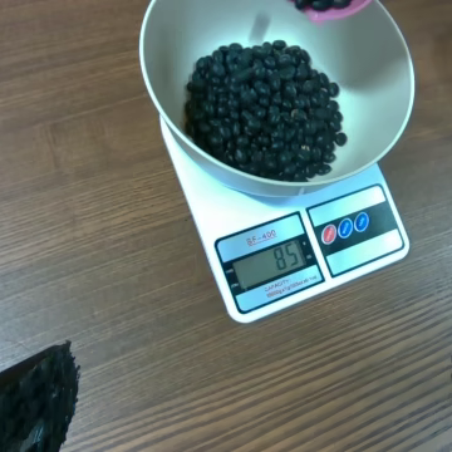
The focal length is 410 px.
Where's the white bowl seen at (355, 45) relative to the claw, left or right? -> Right.
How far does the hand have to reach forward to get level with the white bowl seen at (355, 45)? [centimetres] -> 25 cm.
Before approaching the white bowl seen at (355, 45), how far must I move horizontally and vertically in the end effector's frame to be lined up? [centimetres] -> Right by 6 cm and up by 6 cm.
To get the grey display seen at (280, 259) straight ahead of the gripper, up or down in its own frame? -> Down.
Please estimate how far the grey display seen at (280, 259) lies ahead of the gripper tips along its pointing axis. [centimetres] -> 18 cm.
